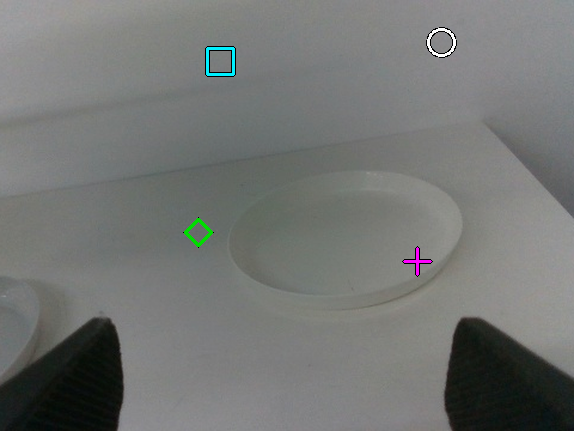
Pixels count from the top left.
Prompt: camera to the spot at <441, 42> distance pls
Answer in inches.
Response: approximately 22.7 inches

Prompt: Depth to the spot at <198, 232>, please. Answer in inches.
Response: approximately 19.9 inches

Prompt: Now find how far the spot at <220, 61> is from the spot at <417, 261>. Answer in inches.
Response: approximately 12.1 inches

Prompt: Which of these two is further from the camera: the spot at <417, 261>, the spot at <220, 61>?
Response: the spot at <220, 61>

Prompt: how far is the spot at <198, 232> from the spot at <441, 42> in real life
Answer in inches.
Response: approximately 12.6 inches

